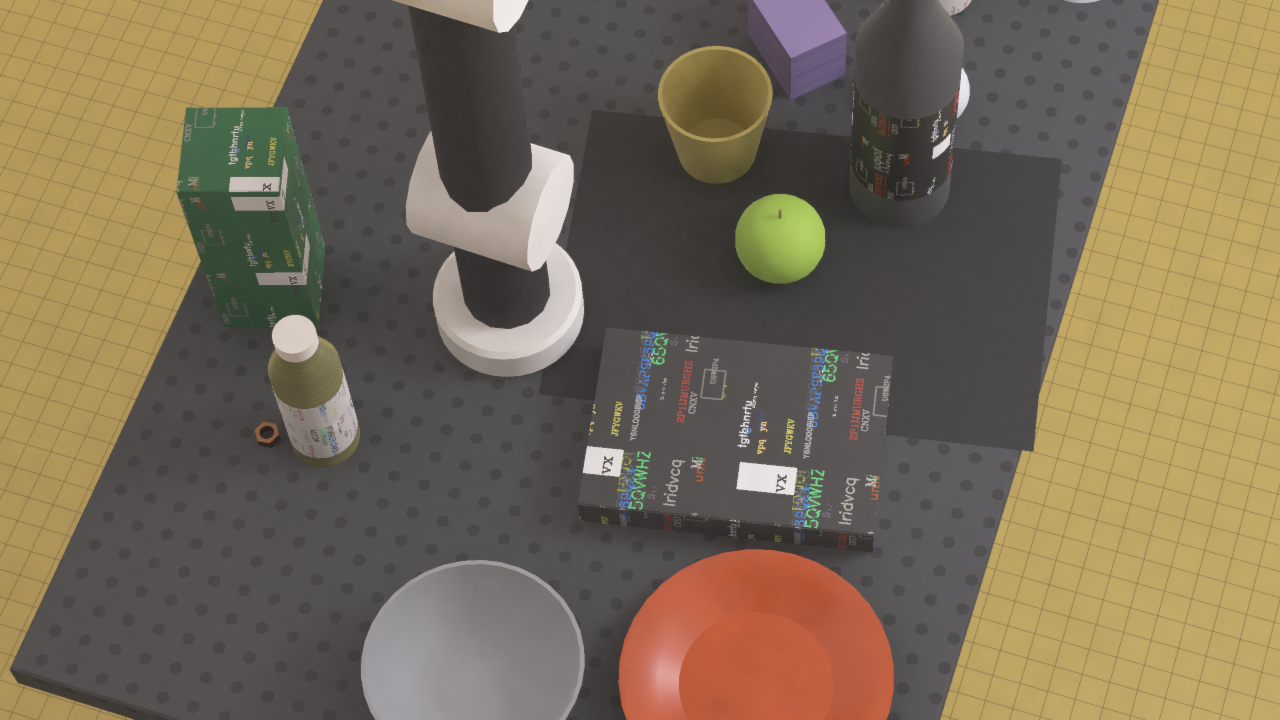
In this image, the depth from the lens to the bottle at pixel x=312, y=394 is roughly 196 centimeters.
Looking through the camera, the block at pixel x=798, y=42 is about 215 centimeters away.
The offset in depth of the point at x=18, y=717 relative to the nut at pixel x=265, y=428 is 92 centimeters.
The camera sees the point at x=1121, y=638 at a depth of 298 centimeters.
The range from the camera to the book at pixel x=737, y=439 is 202 centimeters.
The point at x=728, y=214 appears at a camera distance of 215 centimeters.
